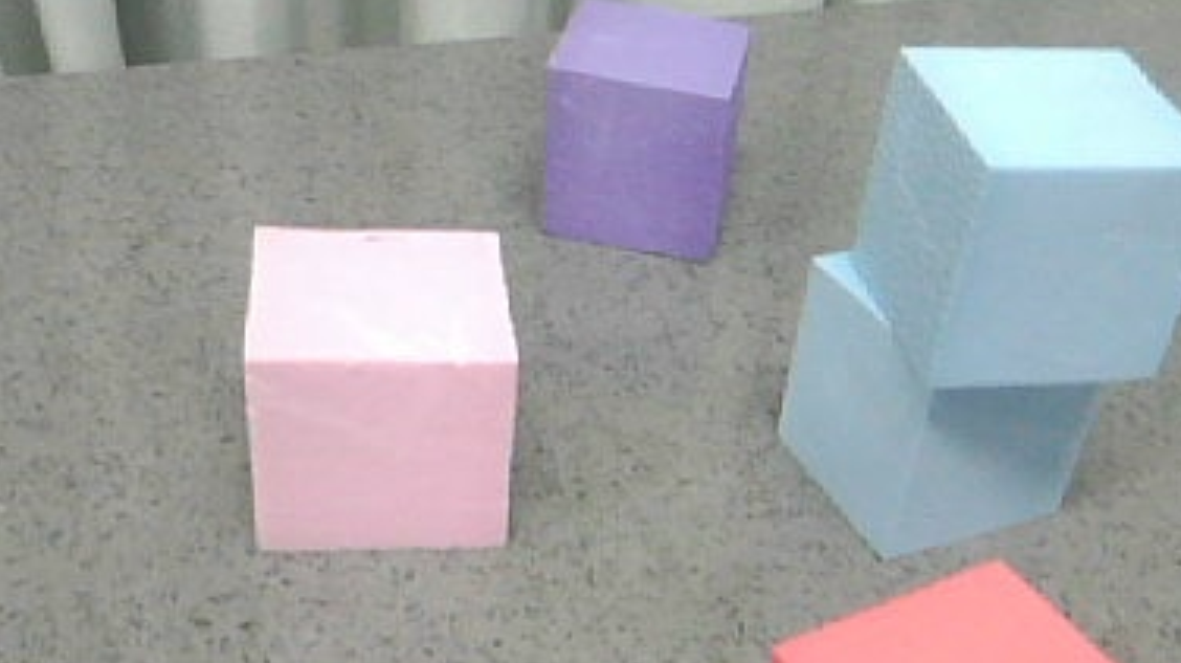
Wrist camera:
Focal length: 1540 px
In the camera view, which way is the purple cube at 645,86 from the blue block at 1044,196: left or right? Left
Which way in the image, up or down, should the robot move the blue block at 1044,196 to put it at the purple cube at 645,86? Up
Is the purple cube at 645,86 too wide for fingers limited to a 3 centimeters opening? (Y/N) Y
